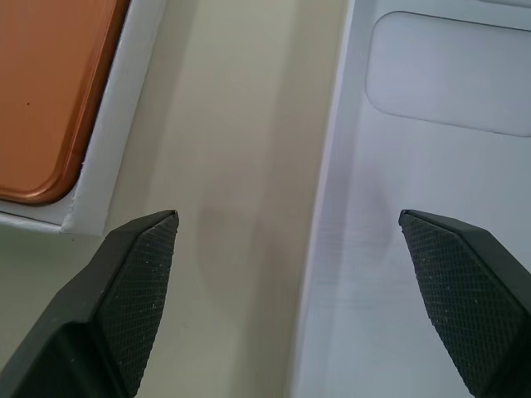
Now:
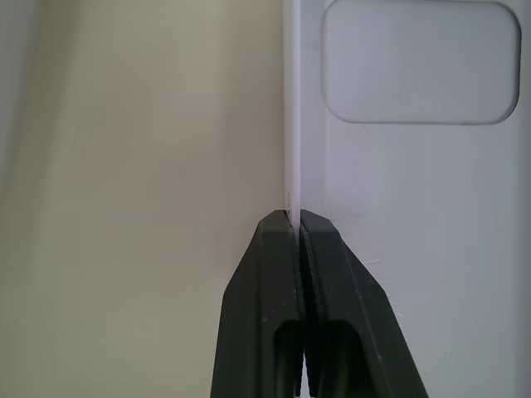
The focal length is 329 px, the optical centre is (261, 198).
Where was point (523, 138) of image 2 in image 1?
out of view
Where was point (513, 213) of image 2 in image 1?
out of view
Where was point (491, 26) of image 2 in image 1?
out of view
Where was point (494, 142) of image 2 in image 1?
out of view
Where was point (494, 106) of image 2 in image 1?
out of view
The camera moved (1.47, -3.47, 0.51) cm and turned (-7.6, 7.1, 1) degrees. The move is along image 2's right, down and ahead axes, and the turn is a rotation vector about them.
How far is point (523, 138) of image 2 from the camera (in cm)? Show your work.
In image 1: out of view, so can't triangulate
Depth by eye ≈ 10.8 cm
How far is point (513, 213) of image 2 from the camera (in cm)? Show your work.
In image 1: out of view, so can't triangulate
Depth by eye ≈ 10.9 cm
